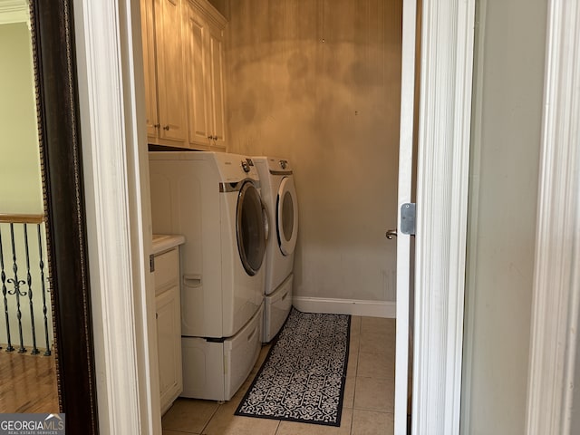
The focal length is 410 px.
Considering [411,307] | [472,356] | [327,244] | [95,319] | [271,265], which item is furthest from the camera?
[327,244]

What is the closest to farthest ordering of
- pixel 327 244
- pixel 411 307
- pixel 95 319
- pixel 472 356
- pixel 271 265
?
pixel 472 356 → pixel 95 319 → pixel 411 307 → pixel 271 265 → pixel 327 244

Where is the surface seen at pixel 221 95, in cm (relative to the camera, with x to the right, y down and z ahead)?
(-57, -101, 338)

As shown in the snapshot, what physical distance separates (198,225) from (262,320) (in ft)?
3.42

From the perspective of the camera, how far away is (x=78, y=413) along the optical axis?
3.99 feet

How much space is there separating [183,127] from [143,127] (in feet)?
5.10

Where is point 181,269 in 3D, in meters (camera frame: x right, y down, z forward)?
(-0.57, 0.27, 2.13)

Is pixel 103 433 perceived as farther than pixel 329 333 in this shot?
No

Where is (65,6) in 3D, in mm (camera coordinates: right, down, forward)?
(-593, -557, 1074)

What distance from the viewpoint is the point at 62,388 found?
1.21 meters

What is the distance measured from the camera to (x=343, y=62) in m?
3.32

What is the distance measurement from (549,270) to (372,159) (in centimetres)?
285

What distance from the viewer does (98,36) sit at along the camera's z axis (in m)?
1.07

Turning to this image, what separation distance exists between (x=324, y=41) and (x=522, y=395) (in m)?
3.16

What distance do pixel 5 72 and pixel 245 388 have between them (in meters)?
1.91

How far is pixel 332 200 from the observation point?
3.48 meters

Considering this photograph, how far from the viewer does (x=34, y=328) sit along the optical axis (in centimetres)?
127

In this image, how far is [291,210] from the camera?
10.7 ft

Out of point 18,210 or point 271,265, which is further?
point 271,265

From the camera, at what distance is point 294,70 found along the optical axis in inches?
134

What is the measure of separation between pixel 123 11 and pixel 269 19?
255 centimetres

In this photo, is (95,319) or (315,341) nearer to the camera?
(95,319)

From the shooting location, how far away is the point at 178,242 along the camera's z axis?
203 centimetres
